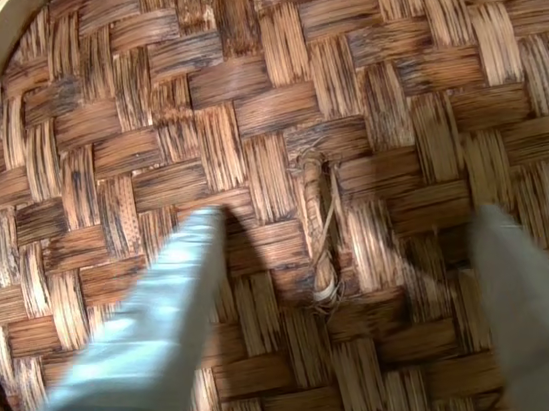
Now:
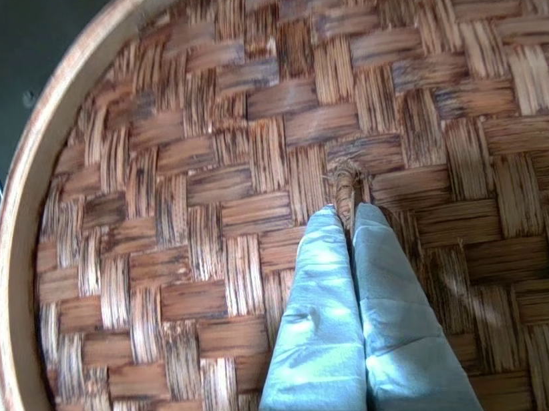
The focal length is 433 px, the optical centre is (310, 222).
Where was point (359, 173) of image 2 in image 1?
[326, 163]
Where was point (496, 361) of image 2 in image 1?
[474, 342]
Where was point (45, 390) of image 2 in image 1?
out of view
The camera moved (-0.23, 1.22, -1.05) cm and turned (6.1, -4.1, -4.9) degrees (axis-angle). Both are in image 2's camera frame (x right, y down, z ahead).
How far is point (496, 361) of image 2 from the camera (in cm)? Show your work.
Same point in image 1: (474, 342)
Lens distortion: small
With the camera's turn undone = (474, 342) rotated by (-6.1, 4.1, 4.9) degrees = (504, 414)
Shift in y = 414 - 361 = 53 px
Pixels from centre = 414 - 222 = 192 px
Depth = (focal length · move down - pixels from centre · move ahead) / shift = (433 · 1.22 - 192 · (-1.05)) / 53 = (528.26 - (-201.6)) / 53 = 729.86 / 53 = 13.8 cm
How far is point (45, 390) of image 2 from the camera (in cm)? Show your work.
Same point in image 1: out of view, so can't triangulate
Depth ≈ 15.7 cm
